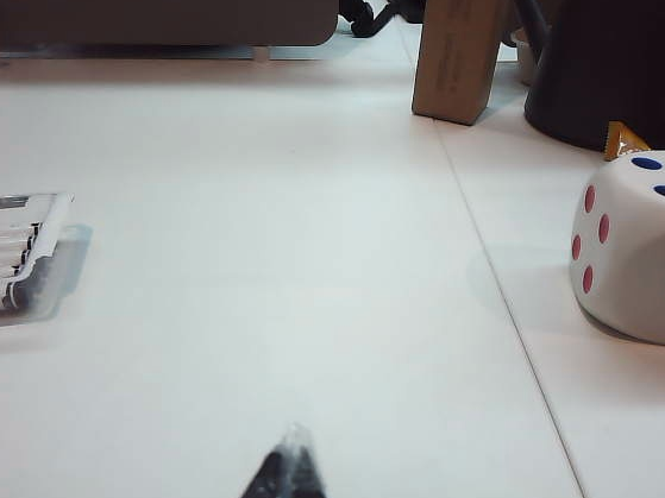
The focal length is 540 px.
From where the picture was taken, the large die seen at (648,244) is about 0.266 m away.
The camera sees the spot at pixel (123,169) at a depth of 0.463 m.
The vector from the large die seen at (648,244) to the spot at pixel (204,447) has a length of 0.233 m.
Of the spot at pixel (243,145) and the spot at pixel (552,447), the one sitting further away is the spot at pixel (243,145).
Measured from the camera, the closer of the spot at pixel (26,342) and the spot at pixel (204,447) is the spot at pixel (204,447).
Seen from the camera, the spot at pixel (314,294) lies at a depth of 0.332 m.
The range from the camera to the spot at pixel (239,334) is 0.303 m.
